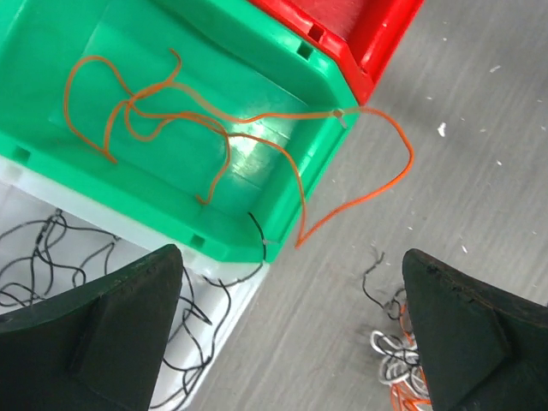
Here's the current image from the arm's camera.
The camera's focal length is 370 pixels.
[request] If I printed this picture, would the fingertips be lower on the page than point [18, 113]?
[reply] Yes
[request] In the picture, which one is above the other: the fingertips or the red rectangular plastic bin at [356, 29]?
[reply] The red rectangular plastic bin at [356, 29]
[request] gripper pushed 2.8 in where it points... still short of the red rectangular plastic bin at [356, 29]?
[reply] Yes
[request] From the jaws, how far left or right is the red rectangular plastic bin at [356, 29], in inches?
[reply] 1.7 in right
